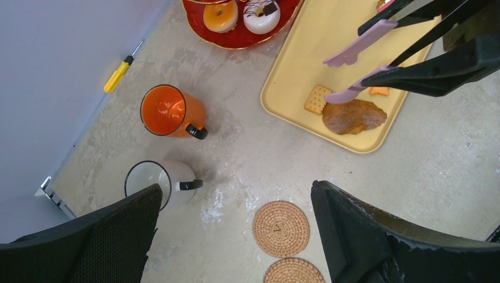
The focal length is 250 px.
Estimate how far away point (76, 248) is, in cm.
7.3
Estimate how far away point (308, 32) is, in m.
0.46
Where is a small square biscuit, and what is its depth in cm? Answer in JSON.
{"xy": [315, 104], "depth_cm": 43.3}
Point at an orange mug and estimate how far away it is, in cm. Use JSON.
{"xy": [172, 111], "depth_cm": 48.8}
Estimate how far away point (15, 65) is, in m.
0.42
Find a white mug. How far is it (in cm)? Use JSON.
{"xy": [171, 174], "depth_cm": 40.6}
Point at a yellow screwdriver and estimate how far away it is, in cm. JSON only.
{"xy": [115, 79], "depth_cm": 55.3}
